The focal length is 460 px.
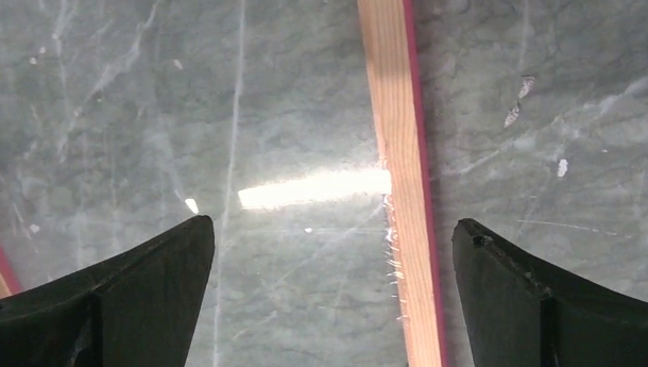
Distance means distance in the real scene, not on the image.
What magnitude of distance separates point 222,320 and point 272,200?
0.103 metres

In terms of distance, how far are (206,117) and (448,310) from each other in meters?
0.163

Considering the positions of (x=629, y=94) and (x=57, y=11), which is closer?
(x=629, y=94)

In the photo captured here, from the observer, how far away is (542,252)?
214 millimetres

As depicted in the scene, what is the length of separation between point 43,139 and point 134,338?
0.236 metres

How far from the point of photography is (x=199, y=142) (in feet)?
0.820

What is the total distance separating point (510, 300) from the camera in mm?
94

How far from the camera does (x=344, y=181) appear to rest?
0.232m

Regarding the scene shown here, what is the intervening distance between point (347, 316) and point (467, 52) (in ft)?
0.531

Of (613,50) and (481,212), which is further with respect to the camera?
(481,212)

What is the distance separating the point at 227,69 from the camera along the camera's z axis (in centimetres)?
22.6

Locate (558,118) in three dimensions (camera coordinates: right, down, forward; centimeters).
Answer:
(9.8, -2.7, 18.7)

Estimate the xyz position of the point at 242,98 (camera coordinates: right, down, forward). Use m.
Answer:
(-0.040, -0.042, 0.230)

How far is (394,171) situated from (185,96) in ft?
0.384

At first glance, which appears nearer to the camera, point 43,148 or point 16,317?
point 16,317

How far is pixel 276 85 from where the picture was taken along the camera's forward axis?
0.726 ft

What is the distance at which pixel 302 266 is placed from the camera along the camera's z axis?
0.265m

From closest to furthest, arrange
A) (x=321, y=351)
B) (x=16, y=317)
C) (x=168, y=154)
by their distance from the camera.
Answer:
(x=16, y=317) < (x=168, y=154) < (x=321, y=351)

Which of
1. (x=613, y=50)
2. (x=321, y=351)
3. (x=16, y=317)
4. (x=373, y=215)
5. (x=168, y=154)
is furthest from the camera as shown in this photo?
(x=321, y=351)

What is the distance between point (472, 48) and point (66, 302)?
0.546 ft

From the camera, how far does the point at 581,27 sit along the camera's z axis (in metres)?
0.170

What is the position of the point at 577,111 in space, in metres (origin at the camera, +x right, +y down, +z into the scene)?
(0.105, -0.030, 0.183)

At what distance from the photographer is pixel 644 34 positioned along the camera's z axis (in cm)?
16.4
